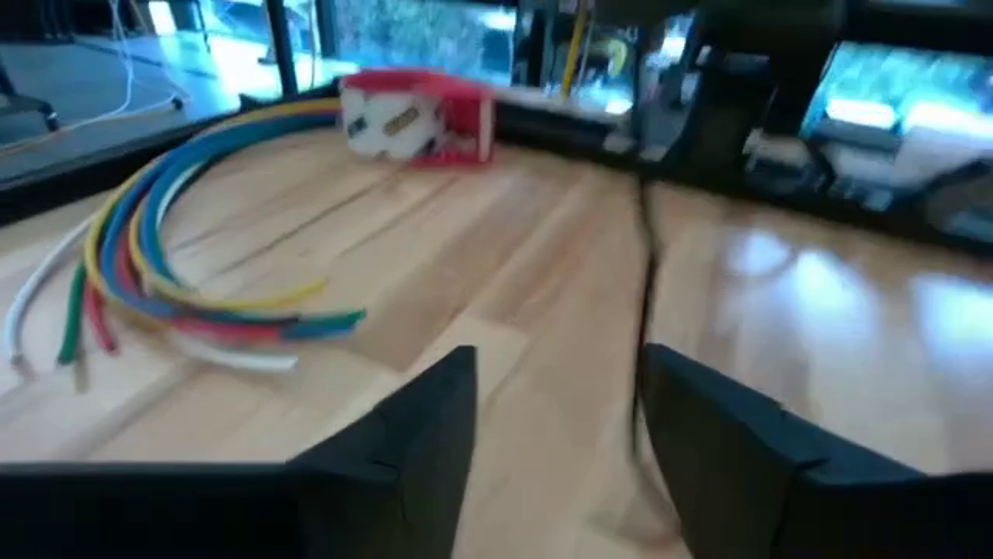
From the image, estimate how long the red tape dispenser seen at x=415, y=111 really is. 12.1 cm
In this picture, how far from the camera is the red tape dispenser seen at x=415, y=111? 39.3 cm
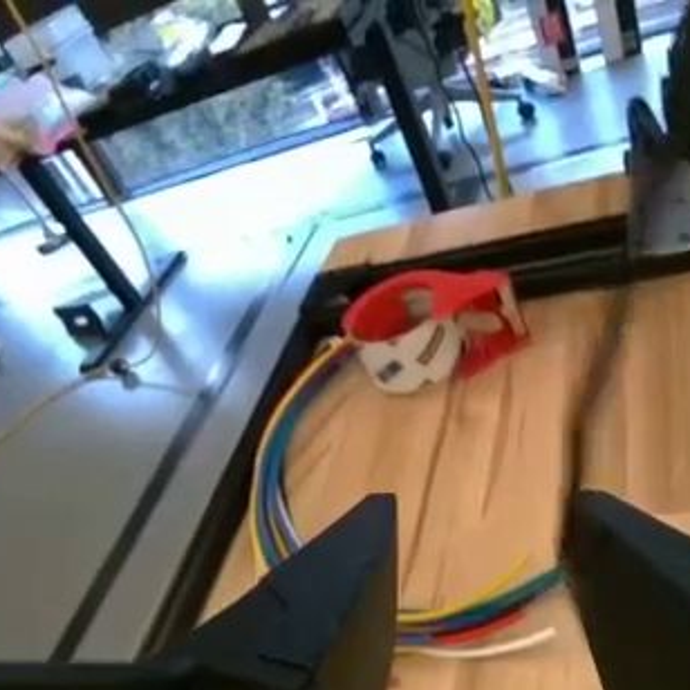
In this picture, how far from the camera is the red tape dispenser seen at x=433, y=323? 53.0 cm
